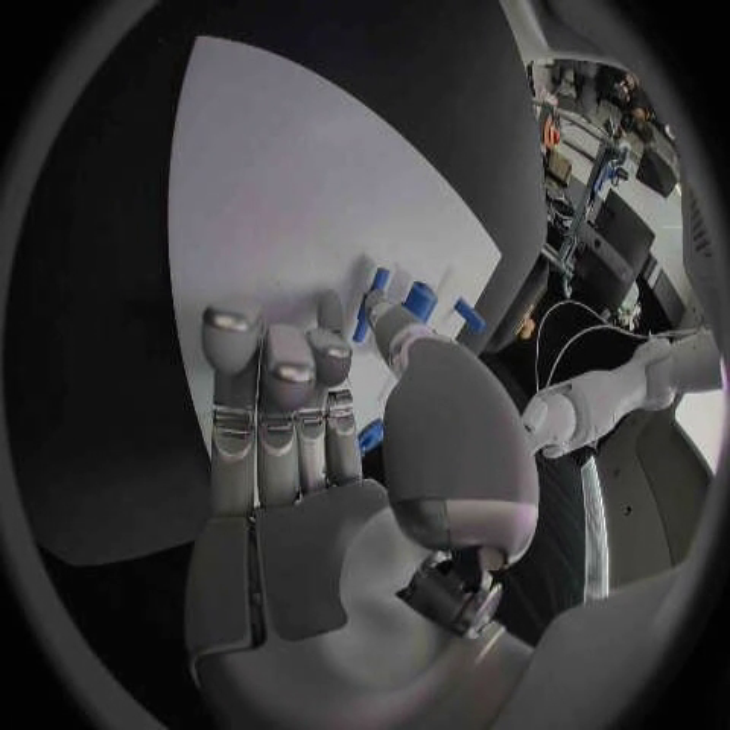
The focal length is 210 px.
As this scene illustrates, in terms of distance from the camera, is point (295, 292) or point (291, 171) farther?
point (295, 292)

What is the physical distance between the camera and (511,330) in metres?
1.180

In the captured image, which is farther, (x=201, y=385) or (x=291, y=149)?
(x=201, y=385)

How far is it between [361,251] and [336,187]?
0.040 m

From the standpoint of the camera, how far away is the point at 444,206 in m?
0.141

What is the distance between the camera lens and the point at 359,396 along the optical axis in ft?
0.797

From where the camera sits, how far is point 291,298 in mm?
118

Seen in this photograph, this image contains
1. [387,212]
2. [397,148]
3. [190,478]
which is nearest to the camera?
[397,148]

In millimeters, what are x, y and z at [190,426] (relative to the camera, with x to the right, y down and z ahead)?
(-129, 38, 123)

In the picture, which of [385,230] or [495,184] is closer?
[385,230]

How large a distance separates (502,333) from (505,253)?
1164 millimetres

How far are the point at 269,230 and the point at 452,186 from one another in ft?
0.482

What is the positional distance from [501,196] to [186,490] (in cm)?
44.4

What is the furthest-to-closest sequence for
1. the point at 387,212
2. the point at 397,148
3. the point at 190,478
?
the point at 190,478 > the point at 387,212 > the point at 397,148

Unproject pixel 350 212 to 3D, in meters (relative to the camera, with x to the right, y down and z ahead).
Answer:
(-0.005, -0.070, 0.106)

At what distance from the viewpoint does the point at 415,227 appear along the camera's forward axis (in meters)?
0.139

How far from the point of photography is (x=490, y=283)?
0.310 metres

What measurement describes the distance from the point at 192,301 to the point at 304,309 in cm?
6.8

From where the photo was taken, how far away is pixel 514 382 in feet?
7.581

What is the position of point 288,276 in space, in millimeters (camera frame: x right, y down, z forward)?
(-40, -40, 108)

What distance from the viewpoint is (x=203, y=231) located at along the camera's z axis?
0.068 m

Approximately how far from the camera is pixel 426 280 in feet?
0.607

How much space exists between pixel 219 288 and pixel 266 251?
0.029 m
